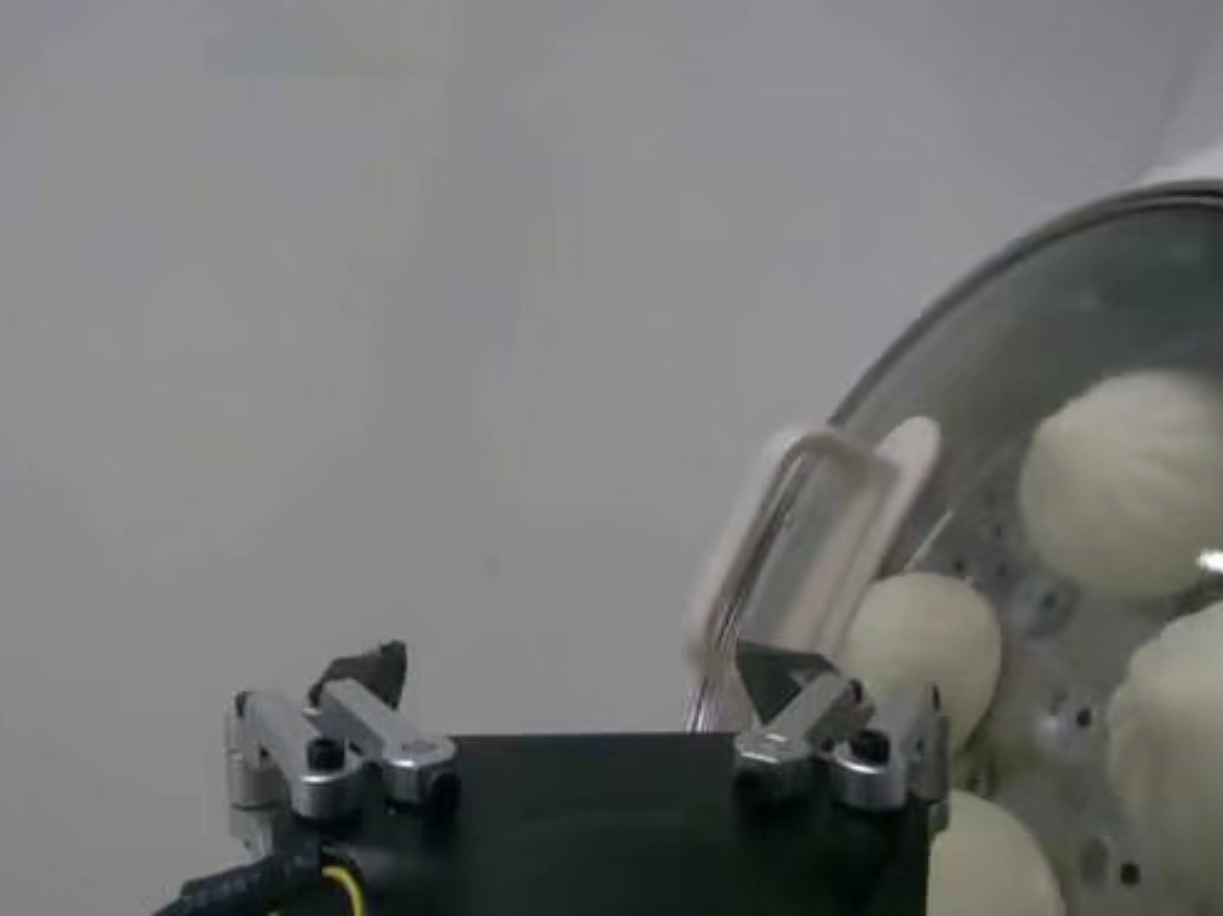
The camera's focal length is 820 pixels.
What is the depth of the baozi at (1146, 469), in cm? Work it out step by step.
Physical size ~ 5.9 cm
Opposite edges: (1094, 388), (1199, 549)
Size in pixels = sqrt((1199 - 1094)**2 + (549 - 388)**2) = 192 px
Distance = focal length * physical size / size in pixels = 820 * 5.9 / 192 = 25.2 cm
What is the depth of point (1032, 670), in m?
0.300
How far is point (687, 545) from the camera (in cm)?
59.7
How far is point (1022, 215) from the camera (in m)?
0.623
